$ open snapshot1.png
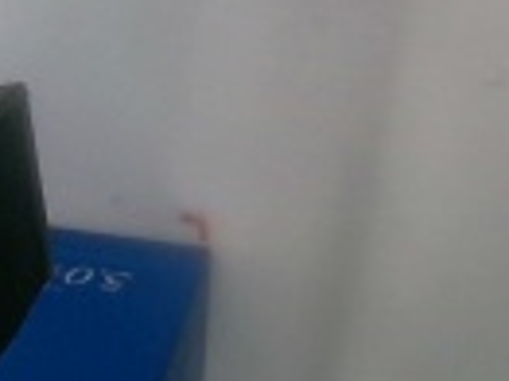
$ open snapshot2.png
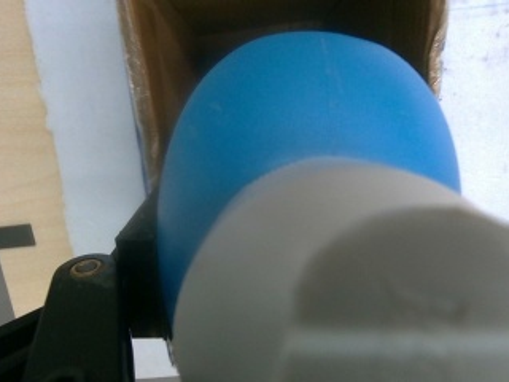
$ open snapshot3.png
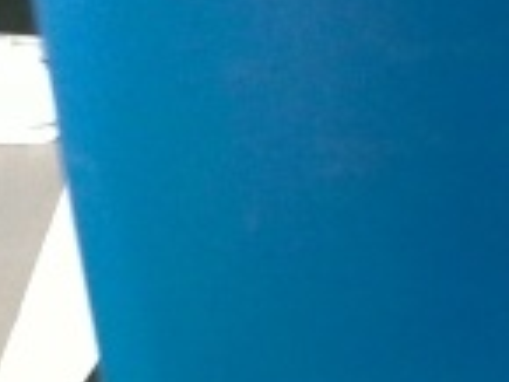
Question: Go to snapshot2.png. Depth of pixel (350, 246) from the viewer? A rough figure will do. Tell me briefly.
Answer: Looks like 60 millimeters.

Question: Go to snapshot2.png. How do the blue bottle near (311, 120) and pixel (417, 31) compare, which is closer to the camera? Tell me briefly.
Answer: The blue bottle near (311, 120) is nearer.

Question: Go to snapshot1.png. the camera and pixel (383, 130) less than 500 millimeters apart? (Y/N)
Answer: Y

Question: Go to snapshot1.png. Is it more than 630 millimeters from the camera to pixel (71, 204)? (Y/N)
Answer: N

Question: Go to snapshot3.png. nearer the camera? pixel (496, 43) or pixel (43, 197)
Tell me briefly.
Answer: Pixel (496, 43).

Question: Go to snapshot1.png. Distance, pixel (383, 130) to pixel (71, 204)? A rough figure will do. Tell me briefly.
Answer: It's about 98 millimeters.

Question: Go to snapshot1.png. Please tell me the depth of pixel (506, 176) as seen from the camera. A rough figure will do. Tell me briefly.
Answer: About 253 millimeters.

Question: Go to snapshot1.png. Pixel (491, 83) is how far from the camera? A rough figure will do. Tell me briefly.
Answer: 242 millimeters or so.

